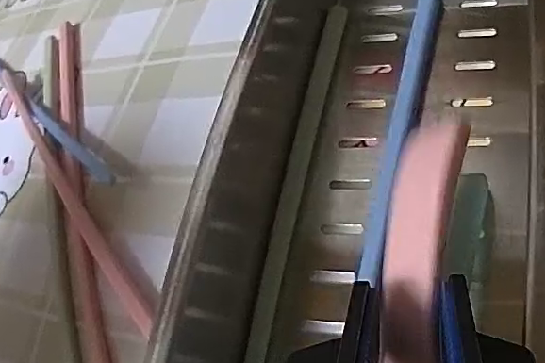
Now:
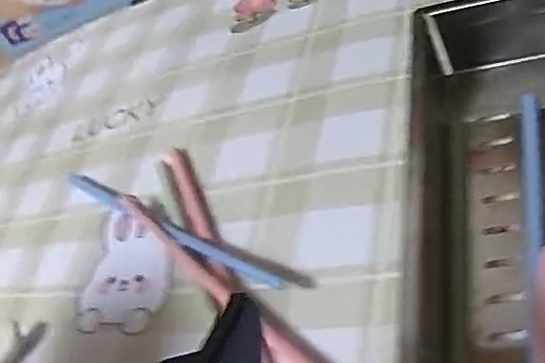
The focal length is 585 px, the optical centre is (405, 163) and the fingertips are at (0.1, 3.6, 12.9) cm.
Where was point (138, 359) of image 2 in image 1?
out of view
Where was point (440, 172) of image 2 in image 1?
[307, 65]
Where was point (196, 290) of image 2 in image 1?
[46, 177]
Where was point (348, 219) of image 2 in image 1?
[200, 110]
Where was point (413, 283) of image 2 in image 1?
[203, 196]
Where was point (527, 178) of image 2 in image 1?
[401, 84]
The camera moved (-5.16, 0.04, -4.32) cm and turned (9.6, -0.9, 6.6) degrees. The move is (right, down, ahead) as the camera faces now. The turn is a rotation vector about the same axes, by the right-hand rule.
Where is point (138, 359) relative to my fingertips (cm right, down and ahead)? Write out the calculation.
Match in image 1: out of view, so can't triangulate
Depth by eye ≈ 25.1 cm
Right of the camera ≈ -13.0 cm
Down from the camera ≈ 9.5 cm
Offset = (right, down, depth) - fingertips = (-13.0, 9.5, 25.1) - (0.1, 3.6, 12.9) = (-13.1, 5.9, 12.2) cm
If I closed now, would that point be between the fingertips? no
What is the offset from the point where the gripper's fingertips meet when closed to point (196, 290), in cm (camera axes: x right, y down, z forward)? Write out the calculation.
Match in image 1: (46, 177)
Lens distortion: too large to triangulate
Depth by eye ≈ 26.9 cm
Right of the camera ≈ -10.3 cm
Down from the camera ≈ 6.2 cm
Offset = (right, down, depth) - fingertips = (-10.3, 6.2, 26.9) - (0.1, 3.6, 12.9) = (-10.4, 2.6, 14.0) cm
If I closed now, would that point be between the fingertips? no
